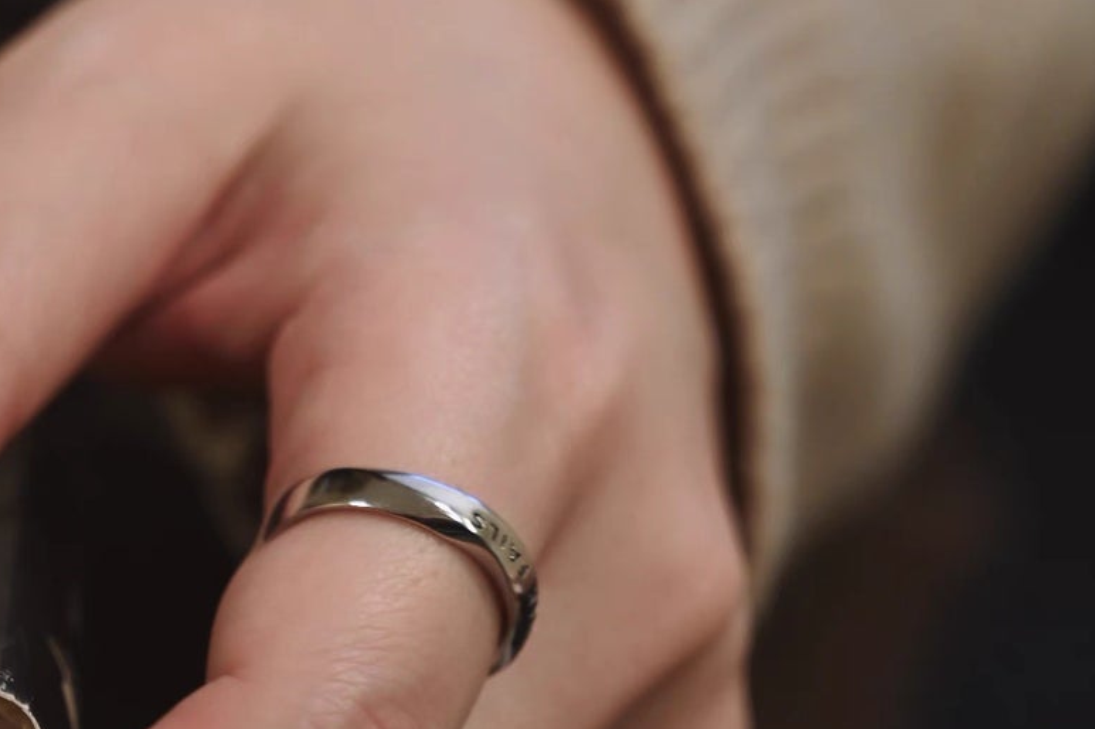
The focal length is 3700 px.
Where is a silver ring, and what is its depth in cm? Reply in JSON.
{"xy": [432, 520], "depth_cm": 28.6}
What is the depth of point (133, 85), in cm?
31.9
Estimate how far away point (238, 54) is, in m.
0.328
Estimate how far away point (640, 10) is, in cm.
35.6
